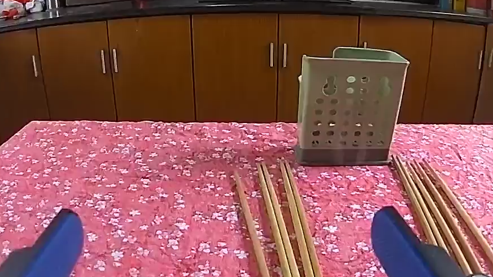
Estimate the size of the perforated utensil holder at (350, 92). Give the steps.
Physical size ≈ 15.3 cm
Opposite edges: (348, 164), (355, 47)
Apparent size = √((355 − 348)² + (164 − 47)²) = 117 px
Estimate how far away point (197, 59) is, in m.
1.50
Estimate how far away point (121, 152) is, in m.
0.47
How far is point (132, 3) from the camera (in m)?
1.64
